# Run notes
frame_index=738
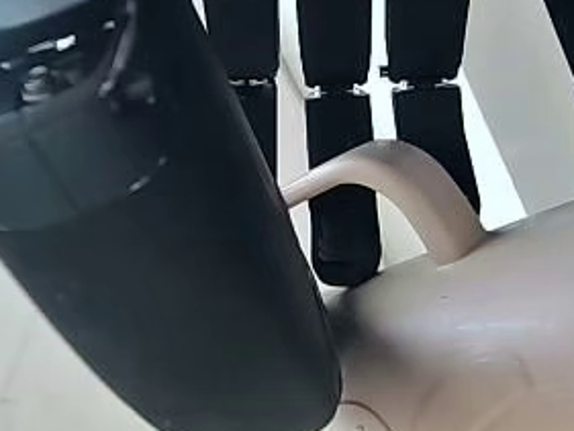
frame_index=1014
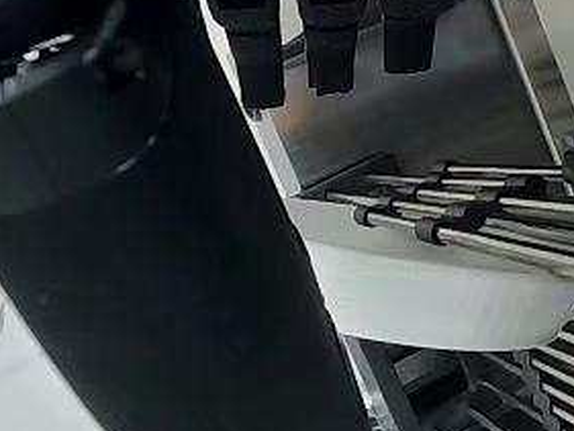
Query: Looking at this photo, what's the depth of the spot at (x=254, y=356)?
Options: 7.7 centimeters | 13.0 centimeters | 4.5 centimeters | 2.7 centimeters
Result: 7.7 centimeters
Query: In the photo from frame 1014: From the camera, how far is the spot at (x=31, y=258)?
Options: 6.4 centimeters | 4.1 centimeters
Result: 6.4 centimeters
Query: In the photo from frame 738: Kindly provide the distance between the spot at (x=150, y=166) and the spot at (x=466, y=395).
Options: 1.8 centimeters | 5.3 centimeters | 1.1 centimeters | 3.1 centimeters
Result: 5.3 centimeters
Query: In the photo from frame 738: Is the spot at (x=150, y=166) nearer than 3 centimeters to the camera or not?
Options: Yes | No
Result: No
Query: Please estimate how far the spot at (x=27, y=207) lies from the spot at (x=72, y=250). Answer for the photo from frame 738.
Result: 0.7 centimeters
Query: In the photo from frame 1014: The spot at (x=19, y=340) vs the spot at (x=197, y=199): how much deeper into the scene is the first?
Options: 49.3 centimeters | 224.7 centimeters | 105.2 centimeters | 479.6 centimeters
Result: 49.3 centimeters
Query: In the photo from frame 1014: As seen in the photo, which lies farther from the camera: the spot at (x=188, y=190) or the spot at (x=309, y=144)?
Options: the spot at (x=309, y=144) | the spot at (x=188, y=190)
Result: the spot at (x=309, y=144)
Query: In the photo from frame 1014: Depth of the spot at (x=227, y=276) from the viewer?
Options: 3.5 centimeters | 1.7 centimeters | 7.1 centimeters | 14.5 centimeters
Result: 7.1 centimeters
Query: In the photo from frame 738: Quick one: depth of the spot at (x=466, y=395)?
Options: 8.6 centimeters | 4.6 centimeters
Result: 8.6 centimeters
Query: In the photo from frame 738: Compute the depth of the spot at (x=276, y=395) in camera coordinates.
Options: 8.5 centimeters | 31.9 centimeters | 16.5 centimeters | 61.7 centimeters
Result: 8.5 centimeters
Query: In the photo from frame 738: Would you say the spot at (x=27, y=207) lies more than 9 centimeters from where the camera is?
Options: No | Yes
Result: No
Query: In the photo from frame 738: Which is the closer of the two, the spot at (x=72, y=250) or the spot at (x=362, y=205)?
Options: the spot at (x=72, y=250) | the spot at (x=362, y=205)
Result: the spot at (x=72, y=250)
